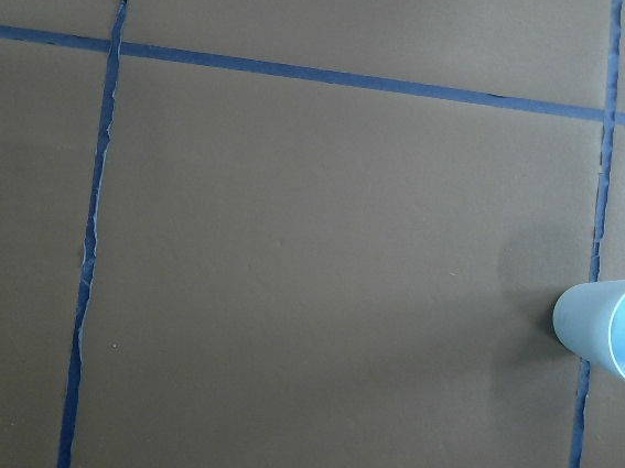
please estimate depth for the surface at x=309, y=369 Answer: Roughly 39.6 cm from the viewpoint.
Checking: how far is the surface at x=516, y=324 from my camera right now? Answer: Somewhere near 41.5 cm.
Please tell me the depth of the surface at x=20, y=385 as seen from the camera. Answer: It's roughly 37.3 cm from the lens.
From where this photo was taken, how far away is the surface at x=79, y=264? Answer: That's 37.9 cm.
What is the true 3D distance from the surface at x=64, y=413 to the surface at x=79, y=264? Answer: 11.1 cm or so.
